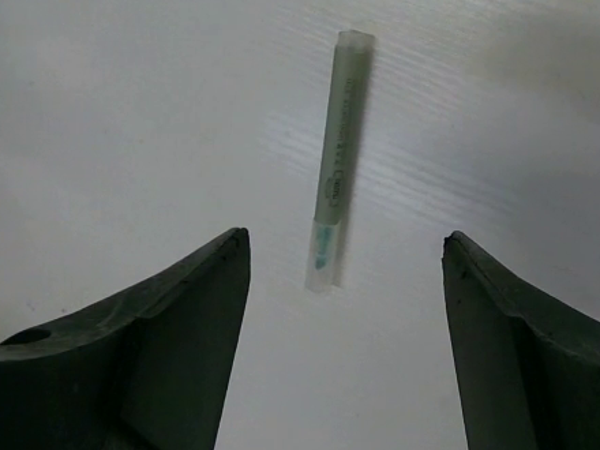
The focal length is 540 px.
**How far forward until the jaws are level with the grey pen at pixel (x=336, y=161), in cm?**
Estimated 6.5 cm.

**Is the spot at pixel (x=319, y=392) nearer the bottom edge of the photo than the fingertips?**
Yes.

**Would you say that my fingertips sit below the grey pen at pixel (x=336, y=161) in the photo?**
Yes.

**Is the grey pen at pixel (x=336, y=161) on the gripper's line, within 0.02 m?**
No.

